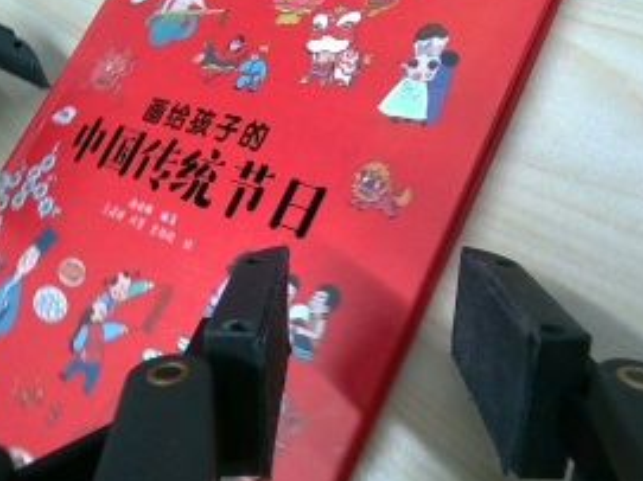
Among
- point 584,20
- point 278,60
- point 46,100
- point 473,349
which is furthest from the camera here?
point 46,100

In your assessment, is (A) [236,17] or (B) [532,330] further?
(A) [236,17]

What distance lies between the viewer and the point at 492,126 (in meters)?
0.117

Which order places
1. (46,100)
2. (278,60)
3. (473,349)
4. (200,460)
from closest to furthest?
(200,460) < (473,349) < (278,60) < (46,100)

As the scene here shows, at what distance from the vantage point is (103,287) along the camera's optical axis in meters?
0.156

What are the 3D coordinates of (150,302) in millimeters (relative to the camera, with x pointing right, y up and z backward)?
(-47, -17, -141)

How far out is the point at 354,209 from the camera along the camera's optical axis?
120 millimetres

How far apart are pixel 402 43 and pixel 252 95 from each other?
0.050 m

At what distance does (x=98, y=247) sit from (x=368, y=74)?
0.100m

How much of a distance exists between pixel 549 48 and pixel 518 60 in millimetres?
23

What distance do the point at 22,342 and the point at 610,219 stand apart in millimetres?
171

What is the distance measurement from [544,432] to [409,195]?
0.058 m

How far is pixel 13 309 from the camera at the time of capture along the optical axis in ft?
0.558

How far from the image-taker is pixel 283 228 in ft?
0.425

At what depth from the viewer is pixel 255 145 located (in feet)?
0.489

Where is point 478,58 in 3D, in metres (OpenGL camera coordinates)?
(0.037, 0.043, -0.122)

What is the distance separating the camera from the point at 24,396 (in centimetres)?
15.2

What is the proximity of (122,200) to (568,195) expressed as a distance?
0.132 meters

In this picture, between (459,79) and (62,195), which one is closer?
(459,79)

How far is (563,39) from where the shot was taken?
0.138m

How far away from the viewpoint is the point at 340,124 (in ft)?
0.439

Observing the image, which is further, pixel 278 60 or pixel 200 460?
pixel 278 60

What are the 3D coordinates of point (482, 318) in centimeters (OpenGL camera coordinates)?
(2.6, -1.3, -8.3)
